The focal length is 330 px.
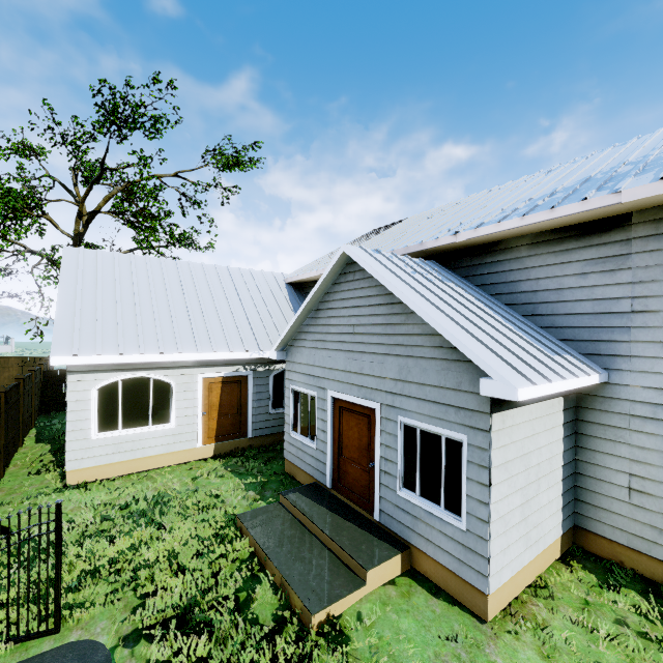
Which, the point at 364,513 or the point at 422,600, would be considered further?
the point at 364,513

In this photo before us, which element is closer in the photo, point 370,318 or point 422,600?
point 422,600

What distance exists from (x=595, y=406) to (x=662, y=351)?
1.36 meters

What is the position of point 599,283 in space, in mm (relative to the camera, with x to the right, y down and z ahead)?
(4856, -874, 6012)

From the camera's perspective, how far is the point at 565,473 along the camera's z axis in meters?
6.02

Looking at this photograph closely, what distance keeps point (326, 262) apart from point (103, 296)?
770 cm

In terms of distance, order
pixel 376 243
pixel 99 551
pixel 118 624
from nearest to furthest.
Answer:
pixel 118 624 < pixel 99 551 < pixel 376 243

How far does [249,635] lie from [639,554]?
6384mm

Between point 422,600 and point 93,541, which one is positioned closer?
point 422,600

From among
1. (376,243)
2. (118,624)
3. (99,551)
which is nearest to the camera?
(118,624)

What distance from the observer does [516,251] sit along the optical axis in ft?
23.6

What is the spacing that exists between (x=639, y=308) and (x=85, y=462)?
1249cm

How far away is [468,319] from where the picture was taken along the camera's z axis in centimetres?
551

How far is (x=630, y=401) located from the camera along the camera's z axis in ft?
18.6

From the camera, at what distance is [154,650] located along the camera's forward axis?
14.1 ft

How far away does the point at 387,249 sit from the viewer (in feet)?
32.4

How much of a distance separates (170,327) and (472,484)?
891 centimetres

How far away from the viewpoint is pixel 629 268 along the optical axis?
5688 millimetres

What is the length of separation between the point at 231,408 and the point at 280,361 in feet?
7.42

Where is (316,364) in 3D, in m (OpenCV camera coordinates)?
(-0.37, 0.80, 8.12)

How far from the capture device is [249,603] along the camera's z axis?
201 inches

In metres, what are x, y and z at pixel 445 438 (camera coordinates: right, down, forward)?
(1.79, 1.68, 5.19)

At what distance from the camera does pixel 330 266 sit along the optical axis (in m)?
7.20
